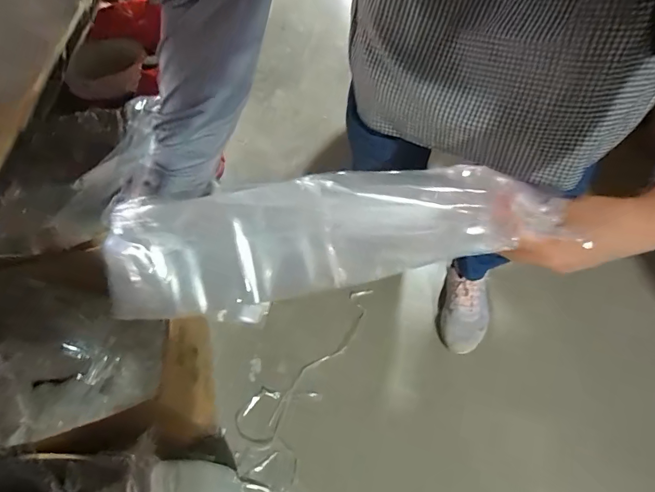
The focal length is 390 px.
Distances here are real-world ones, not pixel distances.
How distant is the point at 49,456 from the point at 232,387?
371 mm

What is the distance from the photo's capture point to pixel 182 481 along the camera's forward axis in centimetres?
51.5

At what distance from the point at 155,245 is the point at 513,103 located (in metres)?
0.52

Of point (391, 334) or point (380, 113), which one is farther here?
point (391, 334)

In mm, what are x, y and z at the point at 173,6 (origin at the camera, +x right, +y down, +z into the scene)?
(-140, -217, 350)

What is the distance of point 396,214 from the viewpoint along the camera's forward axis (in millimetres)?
452

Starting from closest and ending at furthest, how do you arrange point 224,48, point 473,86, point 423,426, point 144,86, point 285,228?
point 224,48 < point 285,228 < point 473,86 < point 423,426 < point 144,86

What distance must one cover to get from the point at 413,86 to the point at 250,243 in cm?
34.1

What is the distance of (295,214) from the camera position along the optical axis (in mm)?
468

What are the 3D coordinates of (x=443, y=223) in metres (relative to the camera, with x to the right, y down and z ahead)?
(0.128, -0.024, 0.433)

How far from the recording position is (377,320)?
93.4cm

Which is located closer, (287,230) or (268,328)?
(287,230)

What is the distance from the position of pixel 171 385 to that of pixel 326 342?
1.190ft

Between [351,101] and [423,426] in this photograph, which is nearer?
[351,101]

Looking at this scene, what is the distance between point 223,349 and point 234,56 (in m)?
0.68

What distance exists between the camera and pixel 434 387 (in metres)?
0.90

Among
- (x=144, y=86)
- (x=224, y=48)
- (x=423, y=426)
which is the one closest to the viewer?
(x=224, y=48)

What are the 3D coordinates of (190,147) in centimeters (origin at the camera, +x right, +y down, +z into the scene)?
(-15.3, -10.9, 43.4)

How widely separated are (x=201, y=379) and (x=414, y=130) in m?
0.58

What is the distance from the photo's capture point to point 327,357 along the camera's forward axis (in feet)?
2.88

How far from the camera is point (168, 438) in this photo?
65.5cm

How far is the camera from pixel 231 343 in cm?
90.9

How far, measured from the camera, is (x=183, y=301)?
0.52 m
